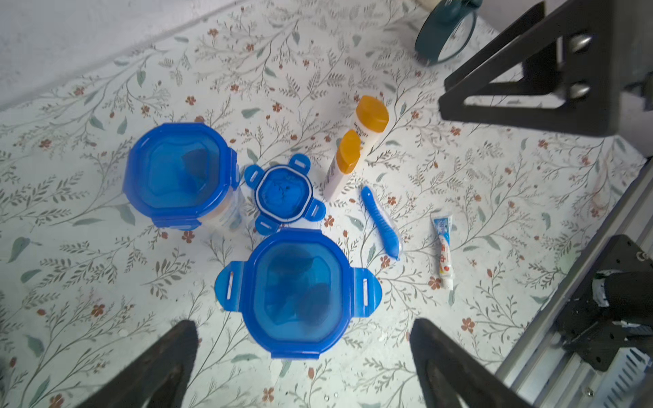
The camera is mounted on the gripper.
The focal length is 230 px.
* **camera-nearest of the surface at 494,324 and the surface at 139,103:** the surface at 494,324
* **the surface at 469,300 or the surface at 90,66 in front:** the surface at 469,300
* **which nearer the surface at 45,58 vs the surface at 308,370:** the surface at 308,370
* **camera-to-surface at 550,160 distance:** 39.5 cm
